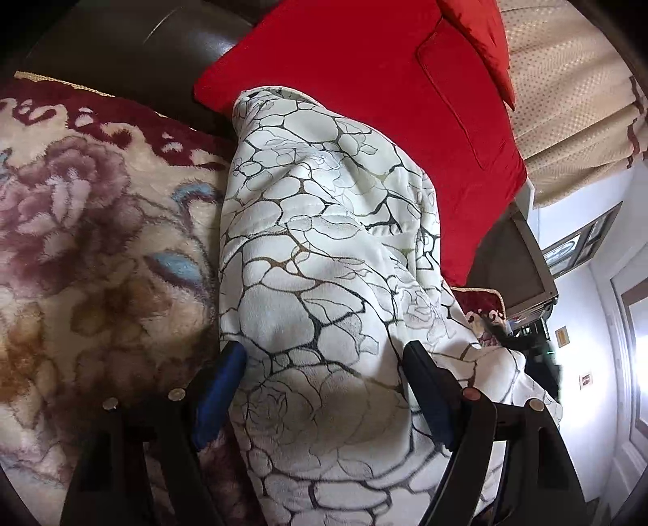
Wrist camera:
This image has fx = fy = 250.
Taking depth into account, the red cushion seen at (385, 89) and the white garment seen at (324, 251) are 289 mm apart.
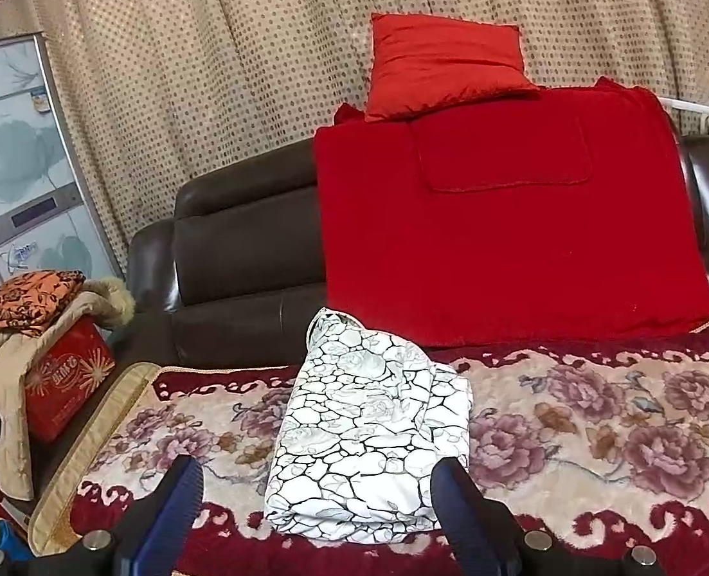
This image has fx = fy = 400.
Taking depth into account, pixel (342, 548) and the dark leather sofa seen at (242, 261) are 732 mm apart.
